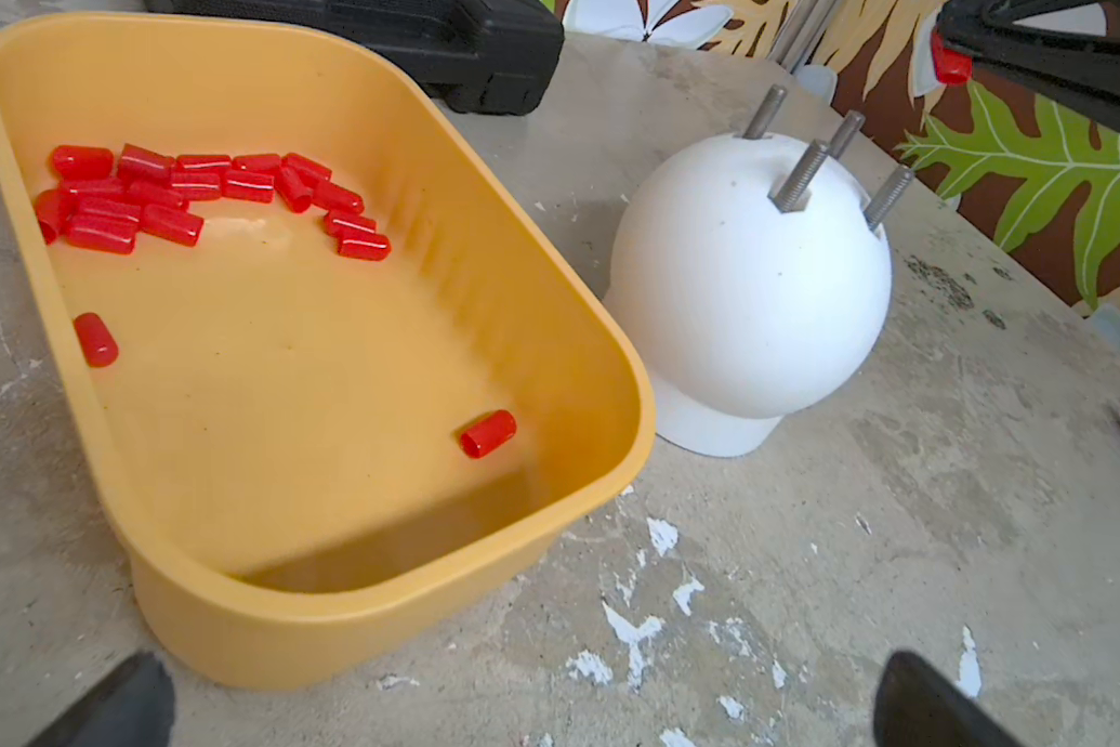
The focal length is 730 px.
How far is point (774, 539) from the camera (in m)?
0.31
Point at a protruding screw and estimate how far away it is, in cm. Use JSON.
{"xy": [788, 195], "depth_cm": 27.6}
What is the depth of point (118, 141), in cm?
30.1
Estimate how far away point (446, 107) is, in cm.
46.3
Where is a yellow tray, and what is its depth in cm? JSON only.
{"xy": [312, 524], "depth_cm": 23.3}
